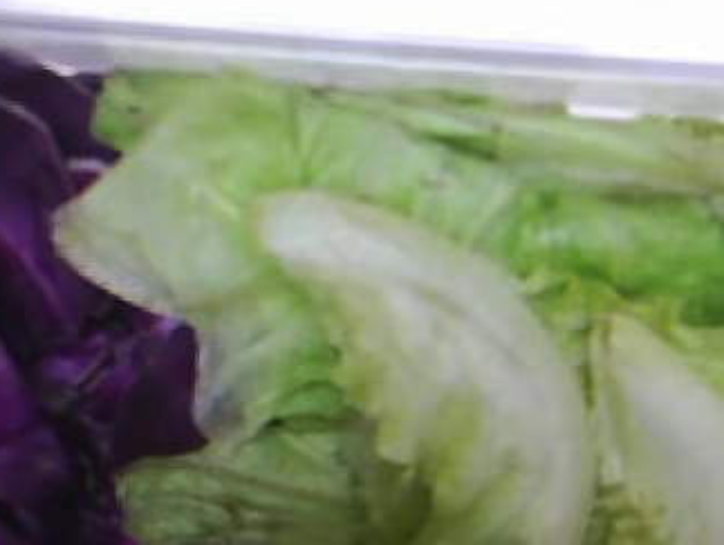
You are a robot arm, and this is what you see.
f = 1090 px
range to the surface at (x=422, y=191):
123 mm
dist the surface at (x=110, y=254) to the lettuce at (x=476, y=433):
48 mm
